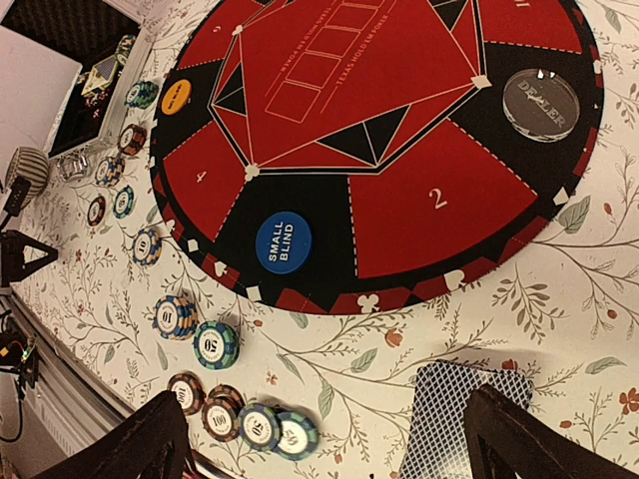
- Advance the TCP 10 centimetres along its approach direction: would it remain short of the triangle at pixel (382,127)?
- Yes.
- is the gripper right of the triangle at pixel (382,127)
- No.
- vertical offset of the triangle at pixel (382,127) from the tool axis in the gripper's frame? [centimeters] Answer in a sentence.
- The end-effector-frame vertical offset from the gripper line to the triangle at pixel (382,127) comes out to 5.8 centimetres up.
